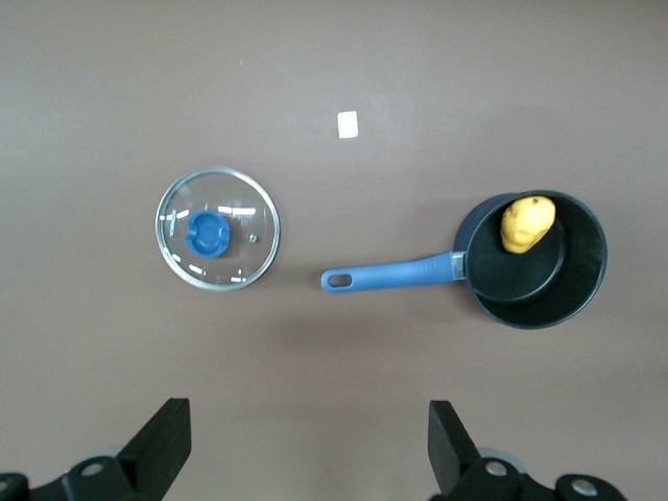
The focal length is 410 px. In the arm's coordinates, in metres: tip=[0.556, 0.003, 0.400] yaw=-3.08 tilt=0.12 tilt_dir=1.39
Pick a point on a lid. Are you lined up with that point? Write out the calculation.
Lid: at (218, 241)
Where the gripper would land: (338, 239)
Offset right in the picture ≈ -0.152 m
Offset up in the picture ≈ 0.009 m
Picture right, in the arm's axes = (cos(yaw), sin(yaw)) = (cos(-3.08), sin(-3.08)) = (-0.998, -0.062)
Picture up, in the arm's axes = (-sin(yaw), cos(yaw)) = (0.062, -0.998)
Move = offset right × picture right + offset up × picture up = -0.152 × (-0.998, -0.062) + 0.009 × (0.062, -0.998) = (0.152, 0.000) m
Goal = tip + move = (0.556, 0.003) + (0.152, 0.000) = (0.708, 0.003) m
Length of the move = √(0.152² + 0.000²) = 0.152 m
Lined up (within 0.02 m)? 0.152 ≥ 0.02, so no
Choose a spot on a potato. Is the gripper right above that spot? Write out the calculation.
Potato: at (526, 221)
Where the gripper would land: (338, 239)
Offset right in the picture ≈ 0.218 m
Offset up in the picture ≈ 0.034 m
Picture right, in the arm's axes = (cos(yaw), sin(yaw)) = (cos(-3.08), sin(-3.08)) = (-0.998, -0.062)
Picture up, in the arm's axes = (-sin(yaw), cos(yaw)) = (0.062, -0.998)
Move = offset right × picture right + offset up × picture up = 0.218 × (-0.998, -0.062) + 0.034 × (0.062, -0.998) = (-0.215, -0.047) m
Goal = tip + move = (0.556, 0.003) + (-0.215, -0.047) = (0.341, -0.044) m
Length of the move = √((-0.215)² + (-0.047)²) = 0.220 m
Lined up (within 0.02 m)? 0.220 ≥ 0.02, so no
